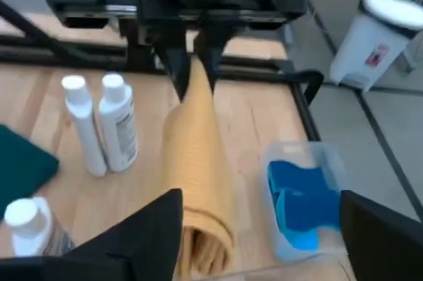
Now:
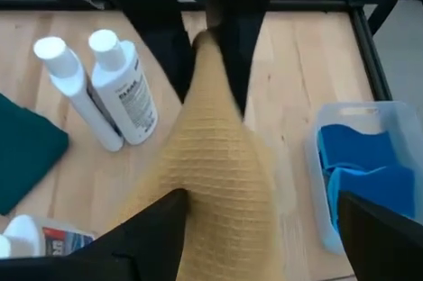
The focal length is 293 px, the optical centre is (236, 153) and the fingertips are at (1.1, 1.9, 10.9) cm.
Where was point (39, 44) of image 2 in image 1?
[65, 80]
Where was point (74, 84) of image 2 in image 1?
[85, 111]
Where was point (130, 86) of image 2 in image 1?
[125, 117]
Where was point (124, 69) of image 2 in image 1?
[123, 103]
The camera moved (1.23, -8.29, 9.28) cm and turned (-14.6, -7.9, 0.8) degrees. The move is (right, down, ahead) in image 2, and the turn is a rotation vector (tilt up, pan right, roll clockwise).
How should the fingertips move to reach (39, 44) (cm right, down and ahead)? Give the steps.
Same point in image 1: (65, 80)
Lens distortion: small
Without the rotation = (65, 80) rotated by (14.6, 7.9, -0.8) degrees = (100, 4)
Parallax in x = 100 - 39 = 61 px
Pixels from centre = 100 - 236 = -136 px
Depth = (focal length * move right - pixels from centre * move ahead) / parallax = (293 * 1.23 - (-136) * 9.28) / 61 = (360.39 - (-1262.08)) / 61 = 1622.47 / 61 = 26.6 cm
Right of the camera ~ -18.1 cm
Down from the camera ~ -10.1 cm
From the fingertips = (right, down, depth) - fingertips = (-18.1, -10.1, 26.6) - (1.1, 1.9, 10.9) = (-19.2, -12.0, 15.7) cm
Between the fingers? no
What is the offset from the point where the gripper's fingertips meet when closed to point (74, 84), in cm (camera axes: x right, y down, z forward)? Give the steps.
Same point in image 1: (85, 111)
Lens distortion: small
Without the rotation = (85, 111) rotated by (14.6, 7.9, -0.8) degrees = (124, 37)
Parallax in x = 124 - 74 = 50 px
Pixels from centre = 124 - 236 = -112 px
Depth = (focal length * move right - pixels from centre * move ahead) / parallax = (293 * 1.23 - (-112) * 9.28) / 50 = (360.39 - (-1039.36)) / 50 = 1399.75 / 50 = 28.0 cm
Right of the camera ~ -15.6 cm
Down from the camera ~ -6.7 cm
From the fingertips = (right, down, depth) - fingertips = (-15.6, -6.7, 28.0) - (1.1, 1.9, 10.9) = (-16.7, -8.6, 17.1) cm
Between the fingers? no
